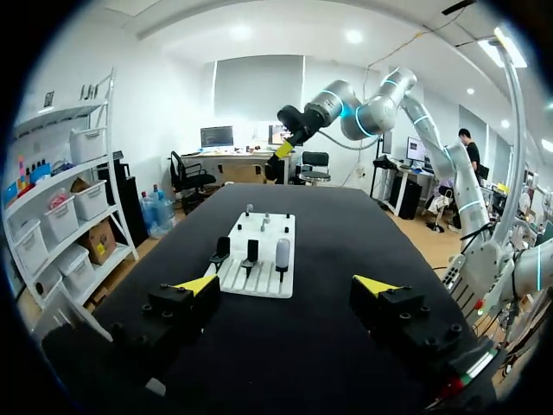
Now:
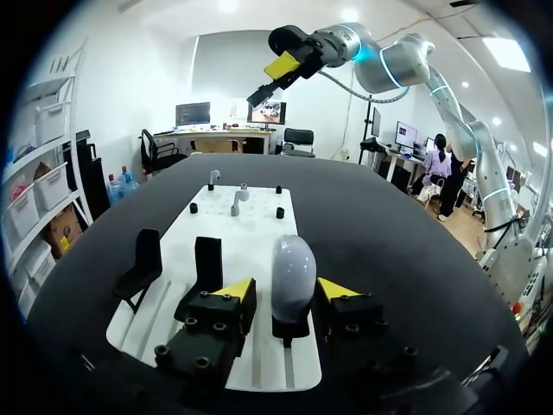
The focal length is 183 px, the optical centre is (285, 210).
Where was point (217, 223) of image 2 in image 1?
[253, 235]
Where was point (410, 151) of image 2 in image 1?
[422, 165]
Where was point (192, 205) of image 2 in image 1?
[238, 225]
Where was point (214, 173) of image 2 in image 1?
[249, 206]
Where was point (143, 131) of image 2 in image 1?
[172, 153]
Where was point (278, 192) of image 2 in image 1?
[287, 217]
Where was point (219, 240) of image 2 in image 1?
[257, 241]
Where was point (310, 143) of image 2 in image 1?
[326, 164]
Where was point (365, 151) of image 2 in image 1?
[378, 169]
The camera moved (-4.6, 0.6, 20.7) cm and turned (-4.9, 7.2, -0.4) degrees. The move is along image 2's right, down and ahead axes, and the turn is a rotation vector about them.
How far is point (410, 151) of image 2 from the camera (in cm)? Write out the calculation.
In image 1: (422, 165)
Lens distortion: too large to triangulate
Depth by eye ≈ 219.0 cm
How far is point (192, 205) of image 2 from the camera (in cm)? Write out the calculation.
In image 1: (238, 225)
Lens distortion: too large to triangulate
Depth by eye ≈ 23.1 cm
